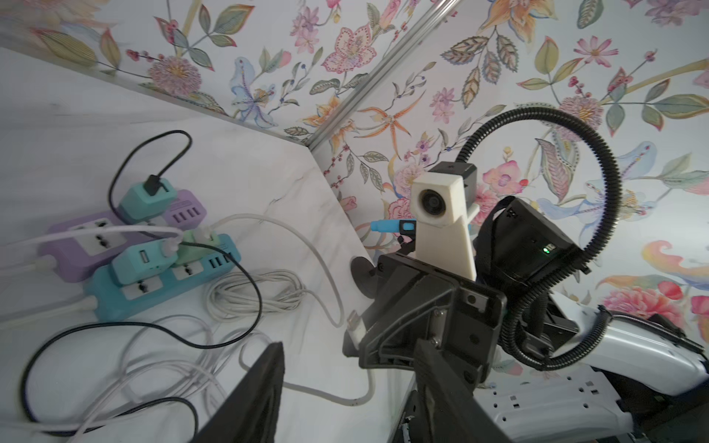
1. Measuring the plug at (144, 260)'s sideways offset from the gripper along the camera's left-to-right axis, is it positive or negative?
Negative.
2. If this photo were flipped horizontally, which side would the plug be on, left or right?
Right.
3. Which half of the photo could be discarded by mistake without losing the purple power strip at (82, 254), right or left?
Right.
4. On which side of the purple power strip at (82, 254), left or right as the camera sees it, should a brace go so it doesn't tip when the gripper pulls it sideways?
Right.
